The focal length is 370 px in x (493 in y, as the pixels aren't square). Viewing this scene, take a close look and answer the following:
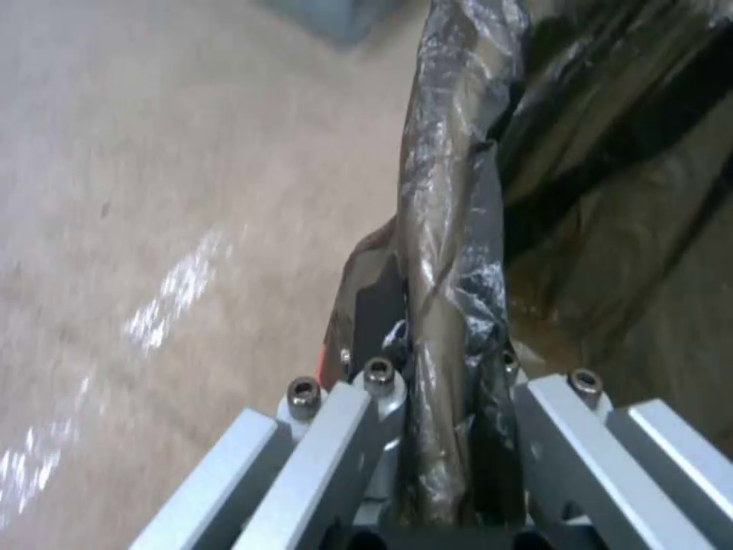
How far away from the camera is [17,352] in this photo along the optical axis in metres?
0.40

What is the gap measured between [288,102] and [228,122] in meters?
0.12

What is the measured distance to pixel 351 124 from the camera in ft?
2.33

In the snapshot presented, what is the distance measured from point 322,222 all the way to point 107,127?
36.4cm

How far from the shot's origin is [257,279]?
1.679 feet

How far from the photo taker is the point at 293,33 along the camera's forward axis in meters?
0.82

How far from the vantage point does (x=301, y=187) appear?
611 millimetres

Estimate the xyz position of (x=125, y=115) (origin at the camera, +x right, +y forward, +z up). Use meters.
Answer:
(-0.398, 0.608, 0.204)

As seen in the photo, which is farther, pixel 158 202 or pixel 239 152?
pixel 239 152

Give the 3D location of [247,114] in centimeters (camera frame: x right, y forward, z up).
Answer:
(-21.4, 66.8, 22.5)

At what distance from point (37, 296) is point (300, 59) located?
1.828 feet

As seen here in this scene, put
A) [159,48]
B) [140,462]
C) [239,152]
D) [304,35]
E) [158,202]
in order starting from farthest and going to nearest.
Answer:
[304,35]
[159,48]
[239,152]
[158,202]
[140,462]

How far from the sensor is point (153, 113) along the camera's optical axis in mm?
622

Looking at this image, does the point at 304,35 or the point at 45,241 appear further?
the point at 304,35

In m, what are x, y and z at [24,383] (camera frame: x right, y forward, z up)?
(-0.364, 0.391, -0.081)

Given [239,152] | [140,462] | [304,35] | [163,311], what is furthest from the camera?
[304,35]

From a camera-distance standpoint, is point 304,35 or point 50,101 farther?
point 304,35

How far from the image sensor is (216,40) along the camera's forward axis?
757 millimetres

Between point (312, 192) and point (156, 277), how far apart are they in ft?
0.81

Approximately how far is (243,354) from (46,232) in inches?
11.39

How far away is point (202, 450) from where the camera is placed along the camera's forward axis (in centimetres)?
39.4

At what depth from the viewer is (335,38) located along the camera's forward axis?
0.81m

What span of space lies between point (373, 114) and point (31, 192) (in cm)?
55.0
